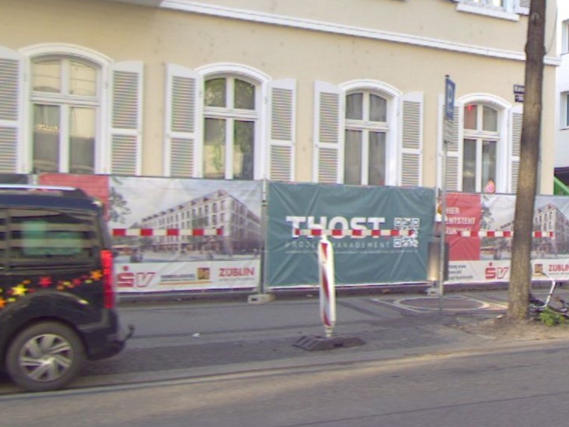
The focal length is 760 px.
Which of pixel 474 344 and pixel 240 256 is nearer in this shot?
pixel 474 344

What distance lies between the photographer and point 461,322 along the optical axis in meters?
10.6

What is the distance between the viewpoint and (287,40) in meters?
14.2

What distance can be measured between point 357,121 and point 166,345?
7.01m

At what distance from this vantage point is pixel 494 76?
15683mm

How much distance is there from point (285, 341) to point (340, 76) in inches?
260

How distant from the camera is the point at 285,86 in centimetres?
1415

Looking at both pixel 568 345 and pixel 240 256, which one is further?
pixel 240 256

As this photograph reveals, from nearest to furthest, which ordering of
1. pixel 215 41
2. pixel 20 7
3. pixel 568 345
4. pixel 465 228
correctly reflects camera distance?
pixel 568 345
pixel 20 7
pixel 215 41
pixel 465 228

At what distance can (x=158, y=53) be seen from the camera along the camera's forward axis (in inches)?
529

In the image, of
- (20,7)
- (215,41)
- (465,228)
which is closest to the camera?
(20,7)

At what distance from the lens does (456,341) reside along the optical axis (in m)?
9.27

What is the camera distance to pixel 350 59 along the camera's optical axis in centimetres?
1455

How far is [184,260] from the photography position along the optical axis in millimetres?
12816

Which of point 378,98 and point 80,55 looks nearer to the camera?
point 80,55

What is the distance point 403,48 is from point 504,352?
797 centimetres

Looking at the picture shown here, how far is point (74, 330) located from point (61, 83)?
21.0 ft

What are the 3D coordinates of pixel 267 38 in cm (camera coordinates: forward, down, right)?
(1405, -304, -26)

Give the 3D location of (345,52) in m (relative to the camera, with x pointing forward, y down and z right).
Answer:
(14.51, -2.96, 1.19)

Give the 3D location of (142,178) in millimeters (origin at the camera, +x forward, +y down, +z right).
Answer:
(12614, -521, -2162)

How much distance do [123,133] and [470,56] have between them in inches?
279

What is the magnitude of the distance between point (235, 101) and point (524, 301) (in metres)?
6.24

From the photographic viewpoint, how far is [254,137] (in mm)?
14124
